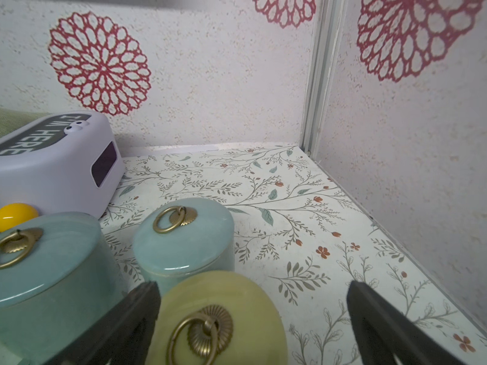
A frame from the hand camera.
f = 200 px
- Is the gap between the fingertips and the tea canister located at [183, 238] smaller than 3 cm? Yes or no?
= No.
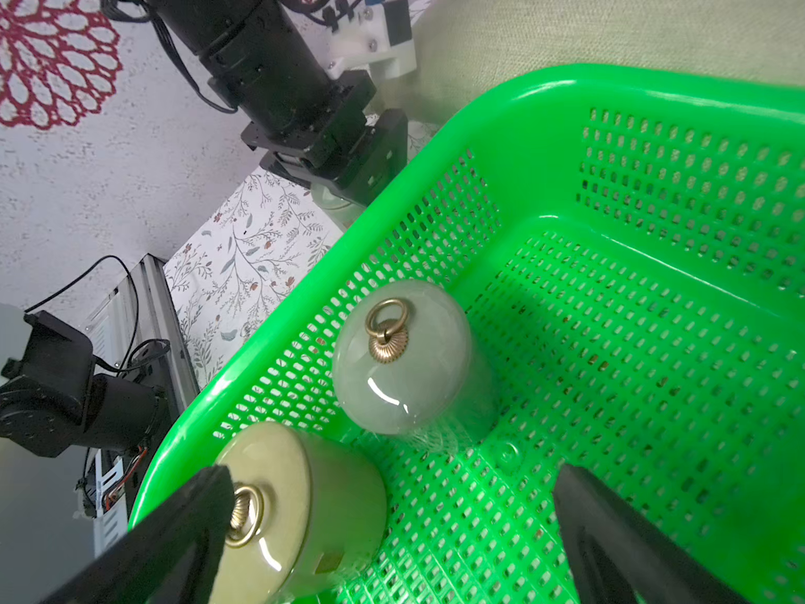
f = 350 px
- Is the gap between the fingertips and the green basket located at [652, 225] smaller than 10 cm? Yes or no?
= No.
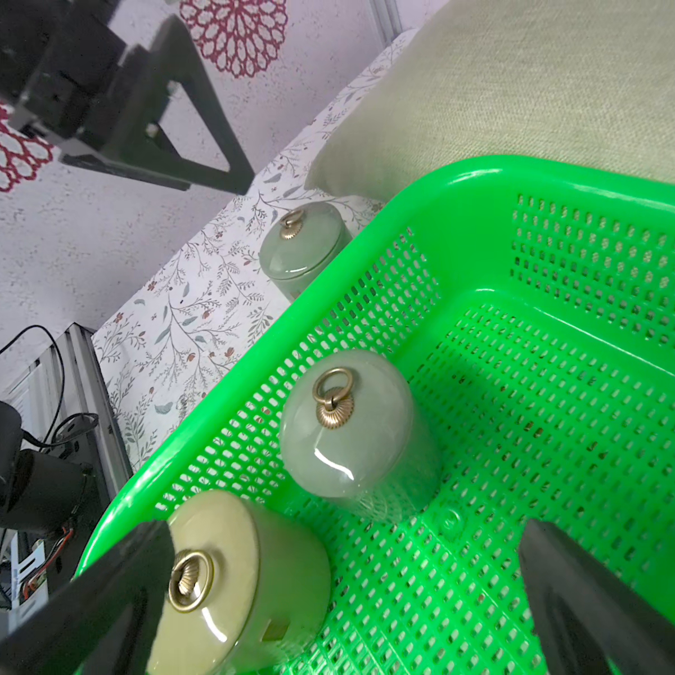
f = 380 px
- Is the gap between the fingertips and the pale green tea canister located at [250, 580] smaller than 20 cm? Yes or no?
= Yes.
